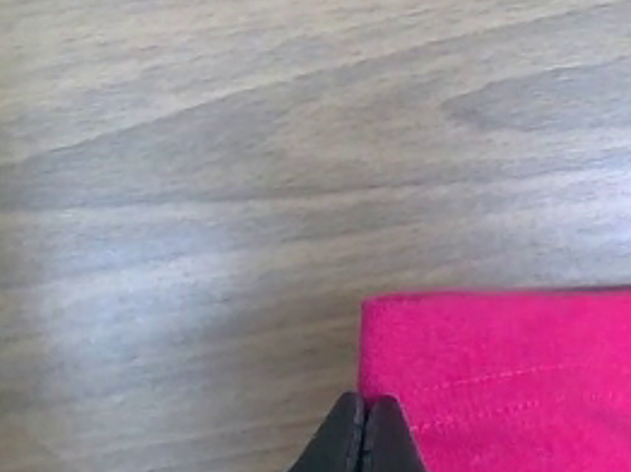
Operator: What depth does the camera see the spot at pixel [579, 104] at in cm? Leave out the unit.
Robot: 23.3
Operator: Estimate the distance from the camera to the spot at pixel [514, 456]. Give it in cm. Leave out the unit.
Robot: 22.9
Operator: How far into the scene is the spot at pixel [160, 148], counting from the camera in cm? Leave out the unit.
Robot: 23.0
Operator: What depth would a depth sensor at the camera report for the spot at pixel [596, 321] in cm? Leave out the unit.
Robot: 23.1
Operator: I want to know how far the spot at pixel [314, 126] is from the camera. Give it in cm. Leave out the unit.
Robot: 23.1
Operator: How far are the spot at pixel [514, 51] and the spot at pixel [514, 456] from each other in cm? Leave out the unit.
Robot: 10.0
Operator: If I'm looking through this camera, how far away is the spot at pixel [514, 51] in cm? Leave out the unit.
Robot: 23.3
